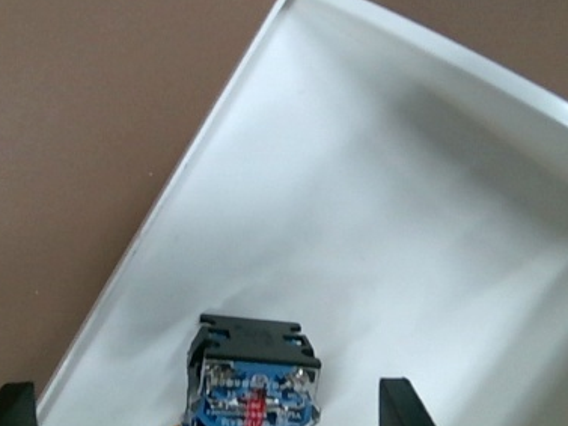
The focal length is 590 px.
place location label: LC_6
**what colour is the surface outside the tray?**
brown

**Who is nearer to the camera, point (544, 119) or point (490, 246)?**
Point (544, 119)

**Identify whichever of point (511, 348) and point (339, 83) lies farther from the camera.**
Point (511, 348)

**Range to the spot seen at (252, 404)? Roughly is fine.**
16 cm

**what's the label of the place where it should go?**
it should go to LC_6.

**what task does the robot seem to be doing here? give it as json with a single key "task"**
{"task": "picking up or placing a small electronic part in a tray"}

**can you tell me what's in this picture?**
a white tray on a brown surface, with a small black and blue electronic-looking part in it and dark gripper fingertips at the bottom edge.

